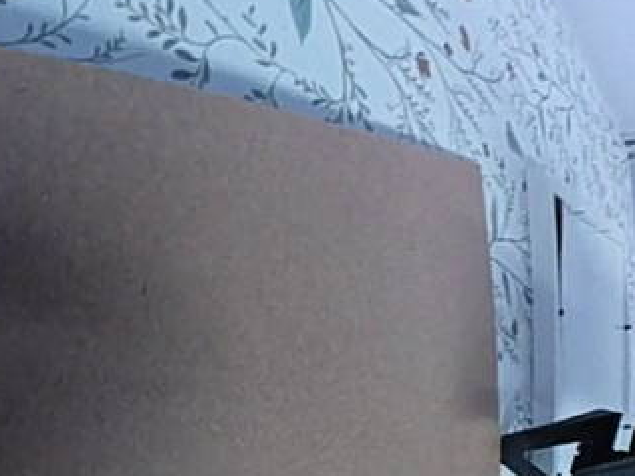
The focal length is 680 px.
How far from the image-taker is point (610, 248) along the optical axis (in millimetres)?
680

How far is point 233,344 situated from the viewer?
0.168m

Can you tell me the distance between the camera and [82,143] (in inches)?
5.39

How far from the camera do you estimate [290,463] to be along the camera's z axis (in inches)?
7.21

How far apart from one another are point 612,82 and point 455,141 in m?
0.557

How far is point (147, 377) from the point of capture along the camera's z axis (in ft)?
0.472

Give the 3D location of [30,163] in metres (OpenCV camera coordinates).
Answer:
(-0.057, -0.015, 0.126)

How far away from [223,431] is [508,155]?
303 millimetres

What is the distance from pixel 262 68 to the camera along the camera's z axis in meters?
0.211

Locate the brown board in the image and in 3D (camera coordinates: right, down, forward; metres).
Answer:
(219,338), at (-0.024, 0.025, 0.165)

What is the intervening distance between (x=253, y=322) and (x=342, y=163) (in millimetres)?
71

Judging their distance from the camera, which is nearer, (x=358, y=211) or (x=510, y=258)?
(x=358, y=211)

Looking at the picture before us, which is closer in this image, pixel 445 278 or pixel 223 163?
pixel 223 163

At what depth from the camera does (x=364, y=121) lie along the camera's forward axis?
262 millimetres

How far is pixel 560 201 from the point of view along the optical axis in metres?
0.504

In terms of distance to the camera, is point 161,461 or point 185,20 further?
point 185,20

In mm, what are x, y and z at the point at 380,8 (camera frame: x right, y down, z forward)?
(30, -100, 287)
